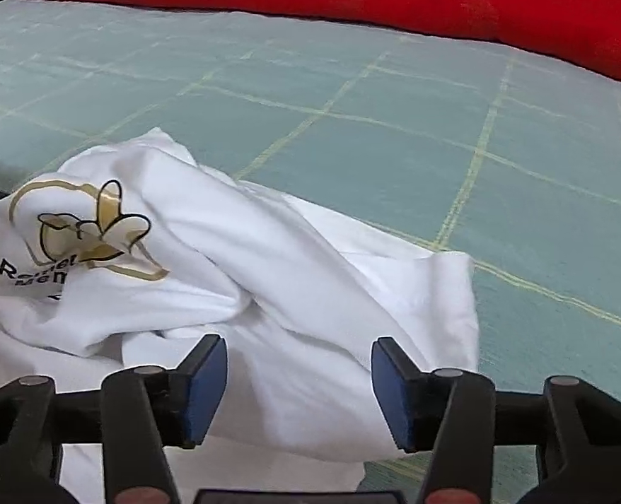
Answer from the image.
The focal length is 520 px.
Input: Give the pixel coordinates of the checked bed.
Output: (388, 136)
